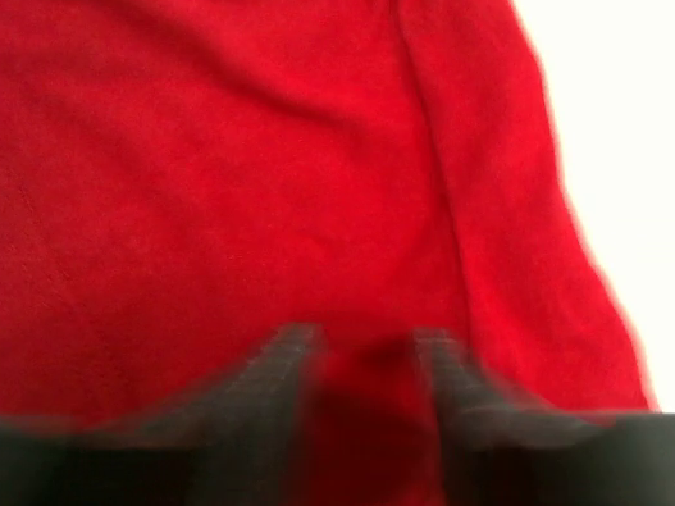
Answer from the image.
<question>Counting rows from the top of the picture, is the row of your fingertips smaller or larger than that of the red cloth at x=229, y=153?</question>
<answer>The row number is larger for the fingertips.</answer>
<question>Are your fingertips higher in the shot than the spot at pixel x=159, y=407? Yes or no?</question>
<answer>Yes.</answer>
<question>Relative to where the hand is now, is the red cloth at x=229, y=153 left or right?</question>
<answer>I'd say left.</answer>
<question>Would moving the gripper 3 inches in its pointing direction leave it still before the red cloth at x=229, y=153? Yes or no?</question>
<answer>No</answer>
